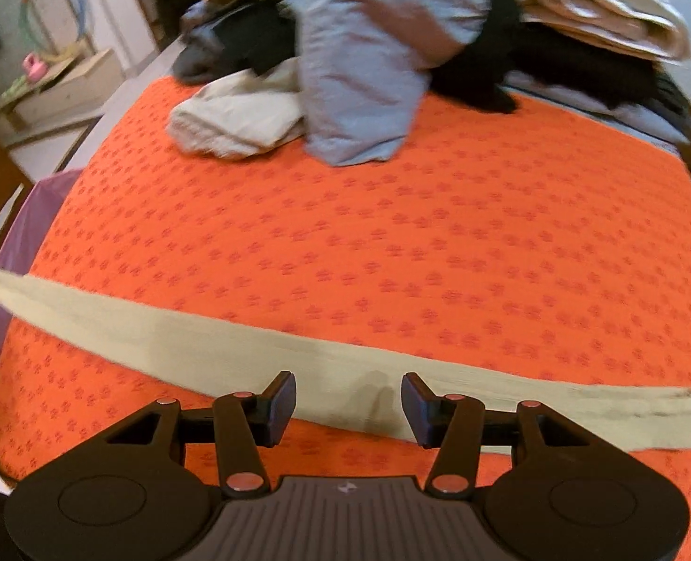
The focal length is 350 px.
### I need to know: is pixel 102,153 nearer the camera than pixel 643,241 is?
no

### How far away does pixel 506,80 sit from the point where this was shot? In cm, please.
34.2

### Depth to pixel 609,98, please. In cm, please.
30.3

### what depth is pixel 307,186 at
In cm, please.
28.7

### What's the camera's distance to pixel 387,186? In cm, please.
28.2

### Tell me the distance from the camera to pixel 629,288. In cm, please.
23.1

